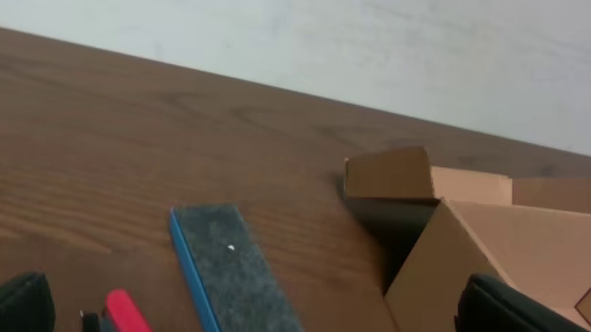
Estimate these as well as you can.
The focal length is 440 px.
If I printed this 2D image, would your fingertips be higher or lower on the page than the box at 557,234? lower
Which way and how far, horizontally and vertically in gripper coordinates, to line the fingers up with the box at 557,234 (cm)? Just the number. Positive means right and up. [22.6, -13.3]
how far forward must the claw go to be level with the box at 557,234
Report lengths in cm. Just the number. 19.0
